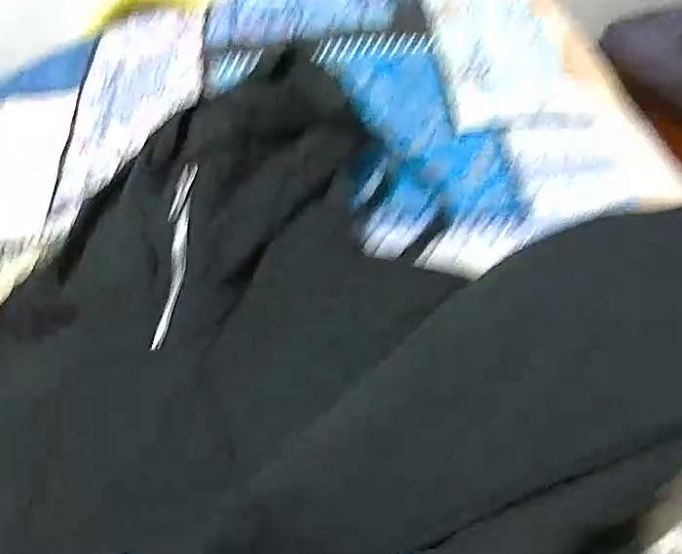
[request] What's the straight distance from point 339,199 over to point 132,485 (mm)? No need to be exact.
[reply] 213
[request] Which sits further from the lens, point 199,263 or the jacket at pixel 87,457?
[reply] point 199,263
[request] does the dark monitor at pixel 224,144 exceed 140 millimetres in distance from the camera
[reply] can't see any dark monitor
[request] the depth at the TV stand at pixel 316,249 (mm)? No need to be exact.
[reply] not in frame
